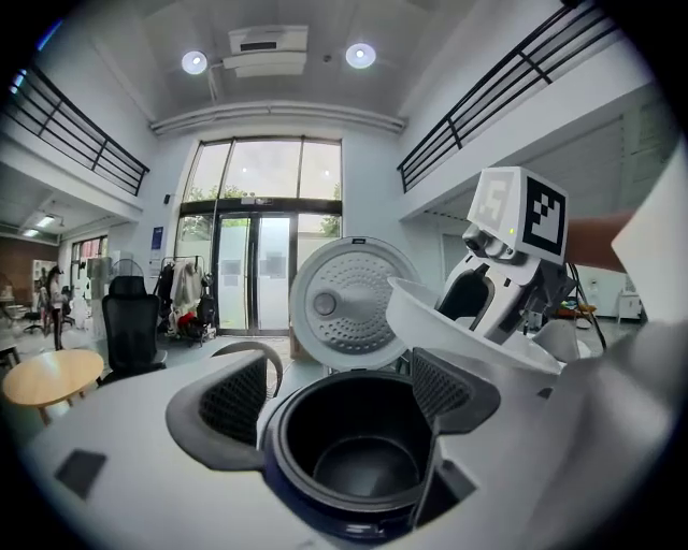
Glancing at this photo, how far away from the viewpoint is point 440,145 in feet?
7.965

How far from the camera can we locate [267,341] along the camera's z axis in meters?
3.050

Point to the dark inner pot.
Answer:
(354, 452)

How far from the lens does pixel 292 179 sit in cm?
362.9

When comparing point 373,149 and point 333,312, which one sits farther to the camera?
point 373,149

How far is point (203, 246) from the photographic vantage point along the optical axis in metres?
3.101

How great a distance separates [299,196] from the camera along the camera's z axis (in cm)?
363.8

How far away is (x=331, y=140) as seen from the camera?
152.84 inches

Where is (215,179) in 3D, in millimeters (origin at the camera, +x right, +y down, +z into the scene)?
(-3282, -2356, 3215)

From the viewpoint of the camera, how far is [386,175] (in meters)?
3.822

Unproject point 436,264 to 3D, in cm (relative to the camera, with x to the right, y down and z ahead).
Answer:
(243.5, -19.4, 399.0)

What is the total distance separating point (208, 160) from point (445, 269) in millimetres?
7219

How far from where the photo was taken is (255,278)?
332.9 cm

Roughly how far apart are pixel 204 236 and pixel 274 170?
2344 mm

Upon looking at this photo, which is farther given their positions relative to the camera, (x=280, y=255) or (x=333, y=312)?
(x=280, y=255)

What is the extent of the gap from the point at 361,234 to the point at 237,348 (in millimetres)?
3145

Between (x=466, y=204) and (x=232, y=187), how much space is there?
5618 millimetres

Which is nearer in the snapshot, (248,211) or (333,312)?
(333,312)
